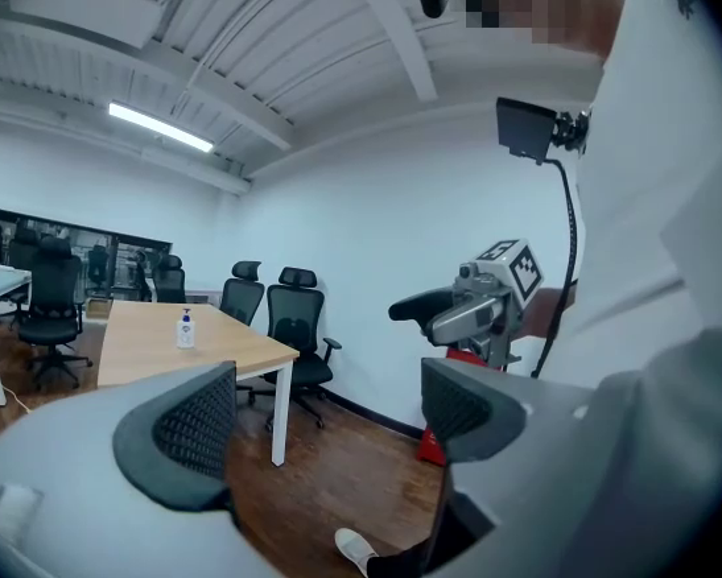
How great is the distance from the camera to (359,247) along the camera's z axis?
4.169 feet

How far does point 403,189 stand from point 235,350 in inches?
47.16

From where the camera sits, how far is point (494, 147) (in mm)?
850

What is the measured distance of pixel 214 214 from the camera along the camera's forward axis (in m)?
2.189

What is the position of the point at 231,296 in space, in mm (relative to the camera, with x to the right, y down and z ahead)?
(-918, 66, 1252)

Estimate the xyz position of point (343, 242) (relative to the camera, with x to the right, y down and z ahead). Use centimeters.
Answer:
(-11.5, -32.1, 132.9)

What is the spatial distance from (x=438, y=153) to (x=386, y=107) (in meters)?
0.560

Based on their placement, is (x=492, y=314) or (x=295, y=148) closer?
(x=492, y=314)

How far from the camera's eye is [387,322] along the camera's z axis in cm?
116.5

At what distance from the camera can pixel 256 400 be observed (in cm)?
110.3

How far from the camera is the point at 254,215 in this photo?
6.354 ft

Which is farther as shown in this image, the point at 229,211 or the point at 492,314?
the point at 229,211

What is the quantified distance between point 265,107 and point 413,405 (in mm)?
2451

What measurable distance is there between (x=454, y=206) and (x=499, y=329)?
97.6 cm

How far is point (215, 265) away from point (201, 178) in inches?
46.55

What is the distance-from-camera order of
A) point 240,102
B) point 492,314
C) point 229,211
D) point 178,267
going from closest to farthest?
point 492,314
point 240,102
point 178,267
point 229,211

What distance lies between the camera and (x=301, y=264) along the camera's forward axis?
59.98 inches

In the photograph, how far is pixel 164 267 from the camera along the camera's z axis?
1238mm

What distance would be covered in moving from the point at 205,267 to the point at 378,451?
2787 mm

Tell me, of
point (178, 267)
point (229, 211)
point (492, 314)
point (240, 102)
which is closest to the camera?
point (492, 314)

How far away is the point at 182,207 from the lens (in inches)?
70.15

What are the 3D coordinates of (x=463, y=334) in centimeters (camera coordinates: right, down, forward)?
(10.2, 4.6, 18.7)

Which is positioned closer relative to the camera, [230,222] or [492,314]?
[492,314]
